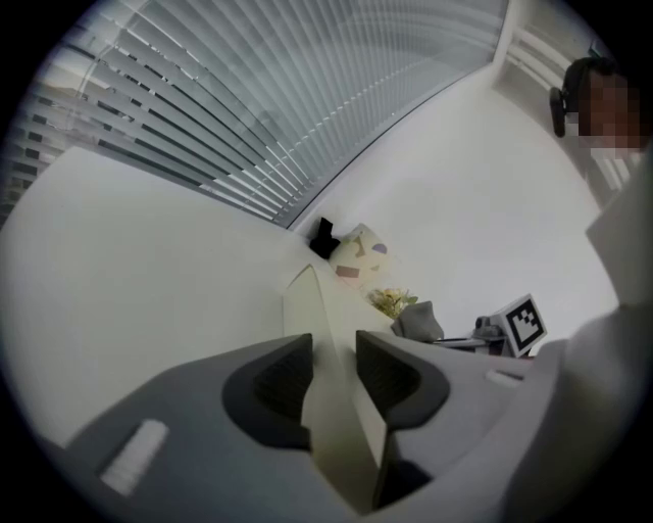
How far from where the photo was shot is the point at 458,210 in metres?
0.543

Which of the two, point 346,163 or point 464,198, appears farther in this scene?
point 464,198

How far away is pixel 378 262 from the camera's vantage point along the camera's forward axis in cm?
50.3

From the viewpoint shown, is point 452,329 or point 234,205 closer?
point 234,205

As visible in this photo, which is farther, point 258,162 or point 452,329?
point 452,329

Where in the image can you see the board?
(323, 337)

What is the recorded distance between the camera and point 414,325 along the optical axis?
20.9cm

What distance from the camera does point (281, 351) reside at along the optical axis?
6.7cm

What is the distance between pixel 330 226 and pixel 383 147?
34.1cm

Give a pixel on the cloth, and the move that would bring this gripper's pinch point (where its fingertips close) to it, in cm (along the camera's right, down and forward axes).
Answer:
(418, 321), offset (13.3, 4.2, 10.0)

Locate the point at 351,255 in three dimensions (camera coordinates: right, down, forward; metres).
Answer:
(0.077, -0.014, 0.502)

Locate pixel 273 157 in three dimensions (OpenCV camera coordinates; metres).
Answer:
(-0.120, -0.228, 0.296)

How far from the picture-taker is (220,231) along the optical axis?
0.630 feet

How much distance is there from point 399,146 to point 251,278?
2.220 ft

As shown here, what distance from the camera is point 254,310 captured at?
5.59 inches

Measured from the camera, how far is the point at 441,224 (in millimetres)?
573

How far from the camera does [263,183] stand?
33.0cm

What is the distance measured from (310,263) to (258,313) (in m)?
0.258

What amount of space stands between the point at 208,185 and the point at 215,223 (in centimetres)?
12.0
